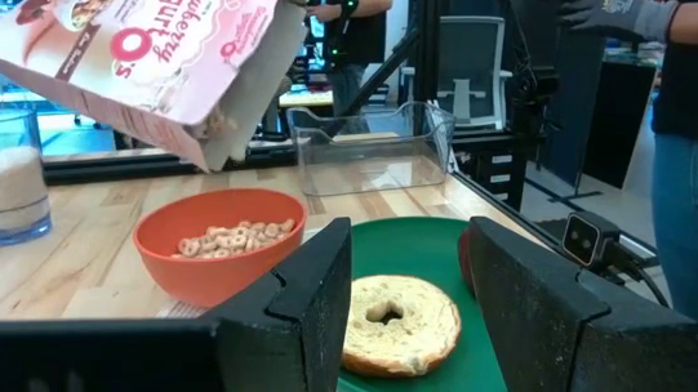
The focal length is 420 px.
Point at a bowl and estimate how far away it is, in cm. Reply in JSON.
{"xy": [201, 281], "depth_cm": 32.8}
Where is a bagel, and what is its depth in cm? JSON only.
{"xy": [399, 348], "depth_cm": 29.1}
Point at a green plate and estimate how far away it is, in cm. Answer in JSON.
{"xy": [401, 245], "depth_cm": 44.9}
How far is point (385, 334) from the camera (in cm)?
30.6
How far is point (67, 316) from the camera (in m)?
0.369
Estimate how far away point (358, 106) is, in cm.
78.3
